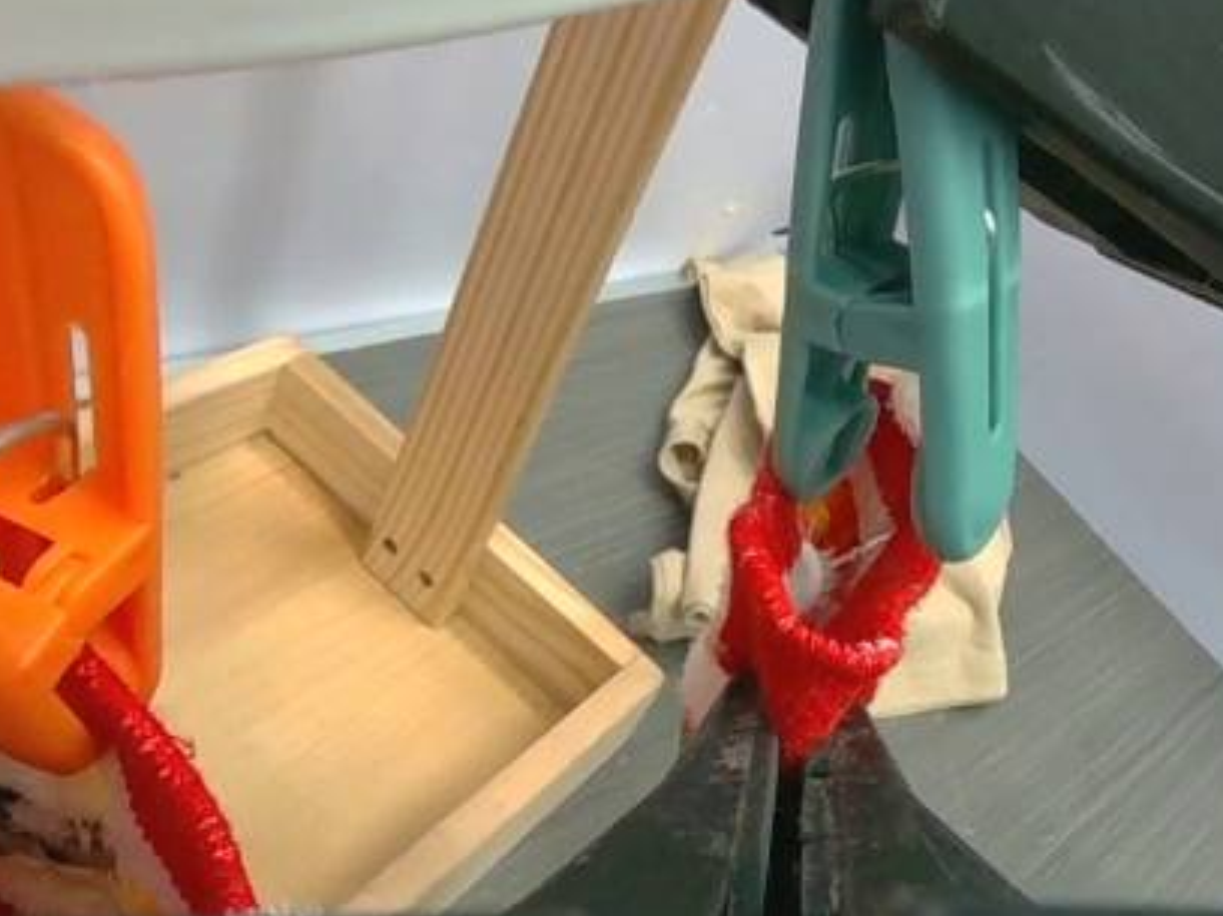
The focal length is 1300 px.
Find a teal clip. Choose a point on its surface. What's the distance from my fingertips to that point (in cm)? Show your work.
Where the fingertips would meet: at (782, 707), depth ≈ 14.9 cm
Teal clip: at (905, 154), depth ≈ 10.4 cm
Ahead = object depth − fingertip depth = 10.4 − 14.9 = -4.5 cm
Right of the fingertips ≈ 1.1 cm
Down from the fingertips ≈ -5.0 cm
Total distance = √(ahead² + right² + down²) = √((-4.5)² + 1.1² + (-5.0)²) = 6.8 cm
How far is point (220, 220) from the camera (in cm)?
58.8
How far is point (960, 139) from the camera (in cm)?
10.4
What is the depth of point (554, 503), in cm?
66.7
